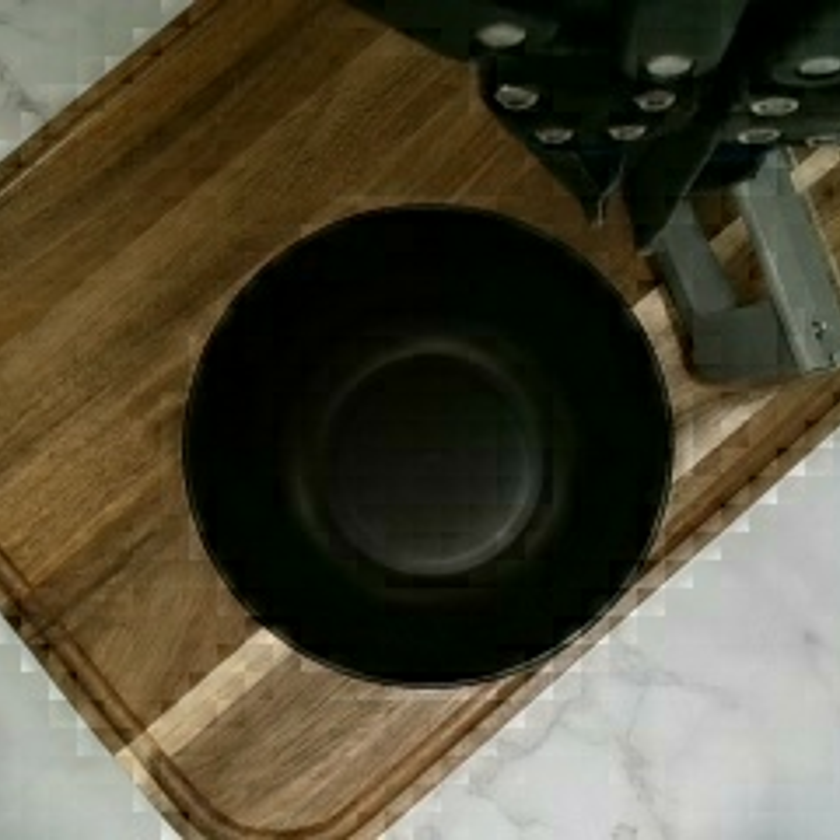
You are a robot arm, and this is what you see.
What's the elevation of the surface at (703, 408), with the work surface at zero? It's 17 millimetres up.
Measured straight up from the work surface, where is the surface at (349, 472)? It's 22 millimetres up.
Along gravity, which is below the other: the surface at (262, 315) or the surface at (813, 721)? The surface at (813, 721) is lower.
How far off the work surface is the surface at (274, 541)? Its height is 41 millimetres.
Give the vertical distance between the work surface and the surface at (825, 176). Its height is 20 millimetres.
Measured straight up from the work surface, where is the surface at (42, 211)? Its height is 15 millimetres.
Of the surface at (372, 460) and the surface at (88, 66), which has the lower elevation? The surface at (88, 66) is lower.
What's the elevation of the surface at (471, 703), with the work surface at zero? Its height is 17 millimetres.
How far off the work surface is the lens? It's 448 millimetres up.
